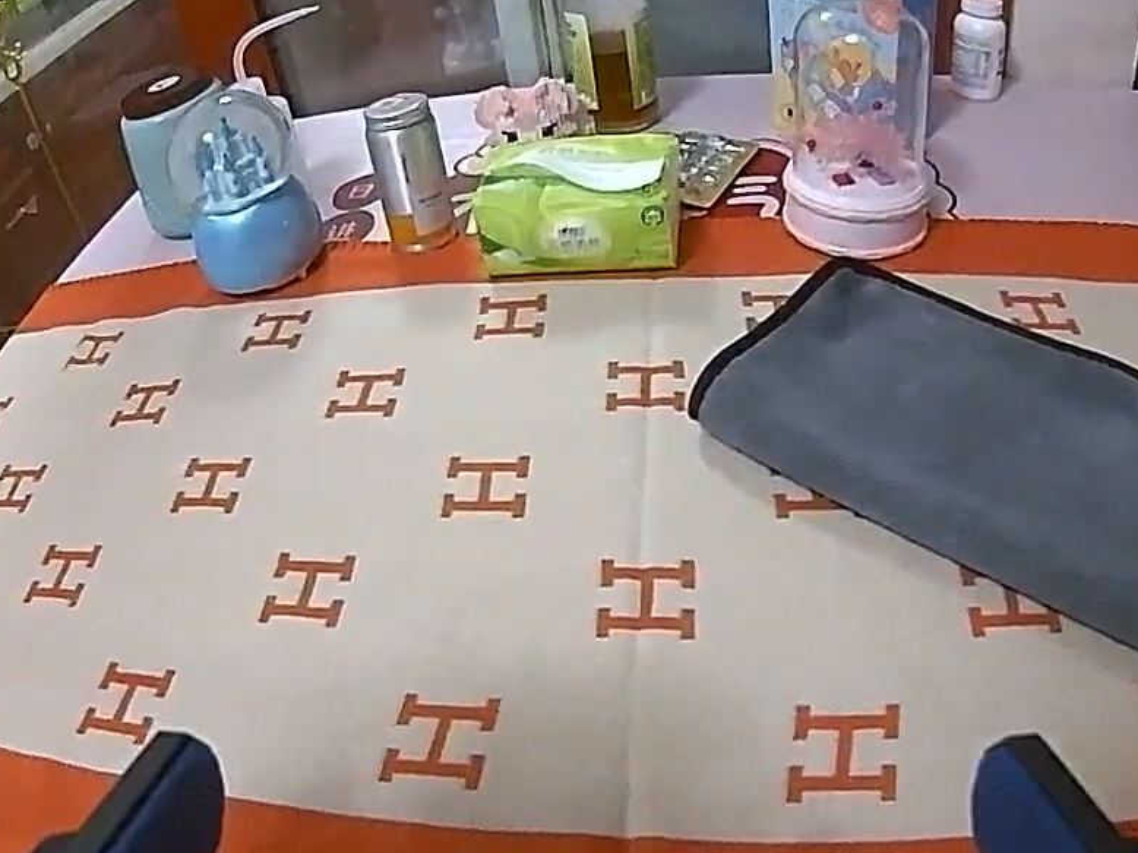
The depth of the blue snow globe is 0.622 m.
The true length of the green tissue pack, not its pixel size, is 0.140 m.
